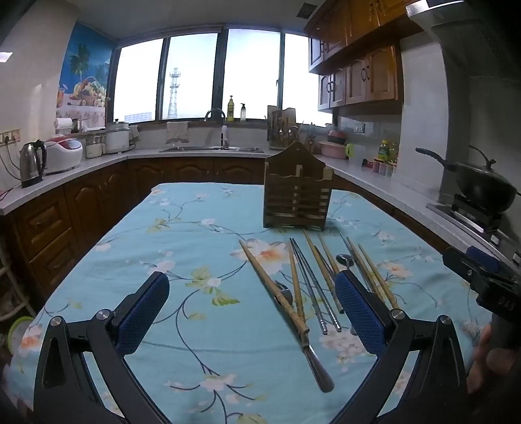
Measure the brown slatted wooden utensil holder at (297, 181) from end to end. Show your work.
Physical size ≈ 19.1 cm
Endpoints: (296, 226), (300, 142)
Size in the image = √((300 − 296)² + (226 − 142)²) = 84 px
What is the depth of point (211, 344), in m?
0.172
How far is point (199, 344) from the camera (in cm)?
17.0
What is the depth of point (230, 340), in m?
0.179
